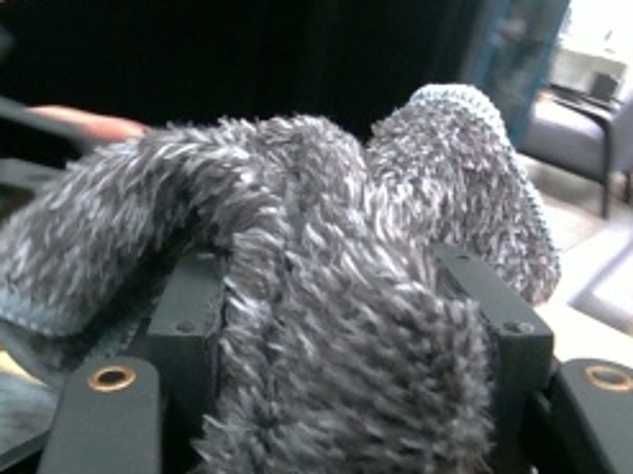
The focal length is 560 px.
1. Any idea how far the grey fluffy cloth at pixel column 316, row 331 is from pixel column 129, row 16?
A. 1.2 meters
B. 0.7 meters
A. 1.2 meters
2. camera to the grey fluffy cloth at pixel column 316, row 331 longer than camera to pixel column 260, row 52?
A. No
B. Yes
A. No
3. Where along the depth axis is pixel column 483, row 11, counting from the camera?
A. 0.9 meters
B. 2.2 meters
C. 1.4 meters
C. 1.4 meters
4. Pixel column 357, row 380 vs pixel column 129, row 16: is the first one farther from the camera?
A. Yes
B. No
B. No
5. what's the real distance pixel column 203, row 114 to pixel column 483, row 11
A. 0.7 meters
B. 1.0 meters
A. 0.7 meters
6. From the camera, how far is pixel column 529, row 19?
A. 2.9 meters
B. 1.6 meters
B. 1.6 meters
